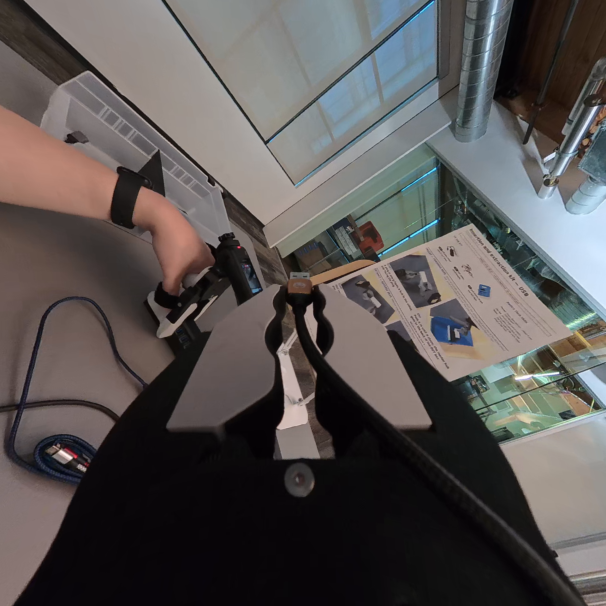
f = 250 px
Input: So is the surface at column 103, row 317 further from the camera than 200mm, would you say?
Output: yes
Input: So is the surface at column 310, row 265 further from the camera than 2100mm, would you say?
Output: yes
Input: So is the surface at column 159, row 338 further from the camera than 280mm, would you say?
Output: yes
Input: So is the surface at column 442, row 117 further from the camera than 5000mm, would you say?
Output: no
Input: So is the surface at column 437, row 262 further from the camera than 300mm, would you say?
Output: yes
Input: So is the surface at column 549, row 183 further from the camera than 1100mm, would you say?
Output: yes
